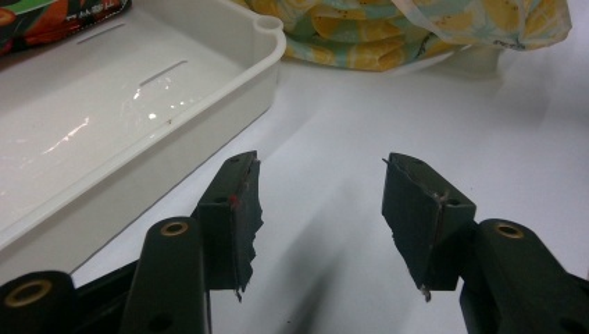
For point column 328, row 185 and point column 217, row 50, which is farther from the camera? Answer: Point column 217, row 50
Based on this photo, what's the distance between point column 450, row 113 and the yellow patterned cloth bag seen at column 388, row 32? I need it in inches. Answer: Approx. 2.6 in
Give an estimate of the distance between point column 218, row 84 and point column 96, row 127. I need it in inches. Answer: Approx. 2.8 in
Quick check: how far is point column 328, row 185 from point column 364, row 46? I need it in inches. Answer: Approx. 4.2 in
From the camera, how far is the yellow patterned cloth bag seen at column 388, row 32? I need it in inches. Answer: Approx. 7.6 in
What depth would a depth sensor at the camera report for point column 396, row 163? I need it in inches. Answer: Approx. 3.7 in
